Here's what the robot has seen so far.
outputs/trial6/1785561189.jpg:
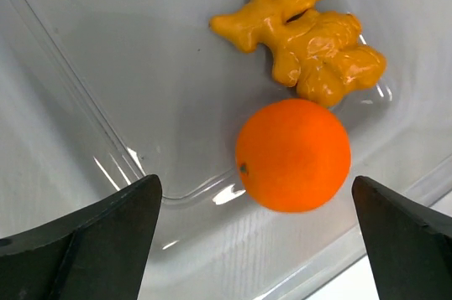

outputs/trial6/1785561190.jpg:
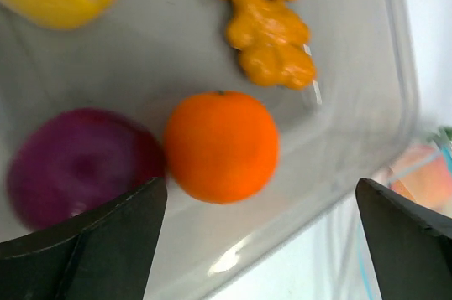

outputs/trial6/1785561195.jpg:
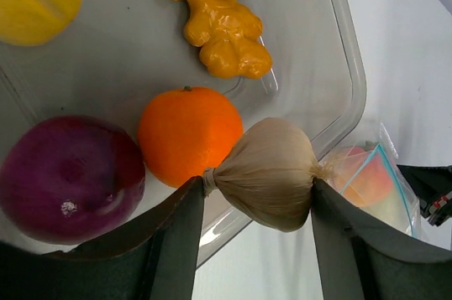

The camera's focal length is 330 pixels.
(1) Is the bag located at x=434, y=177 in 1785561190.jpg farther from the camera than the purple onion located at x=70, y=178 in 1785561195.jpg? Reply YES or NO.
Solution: YES
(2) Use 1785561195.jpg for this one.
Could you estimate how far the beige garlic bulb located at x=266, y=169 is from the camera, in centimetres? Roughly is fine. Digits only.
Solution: 13
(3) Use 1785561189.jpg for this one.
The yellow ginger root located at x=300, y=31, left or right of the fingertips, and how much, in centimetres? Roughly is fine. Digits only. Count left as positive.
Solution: -3
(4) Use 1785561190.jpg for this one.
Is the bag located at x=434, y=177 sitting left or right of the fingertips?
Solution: right
